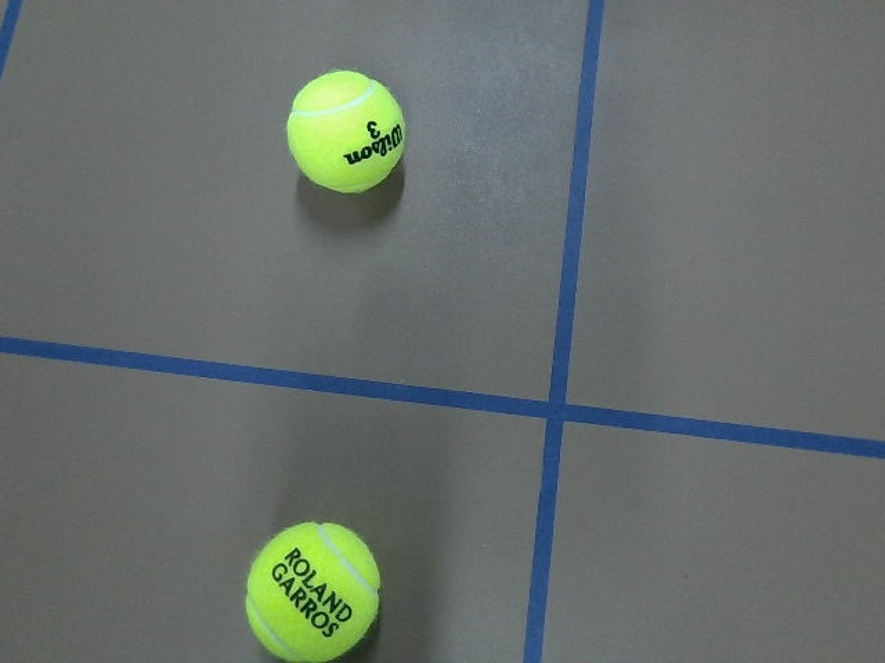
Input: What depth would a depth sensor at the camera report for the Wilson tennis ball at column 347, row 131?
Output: About 13.9 in
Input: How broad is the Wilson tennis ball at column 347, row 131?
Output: About 2.7 in
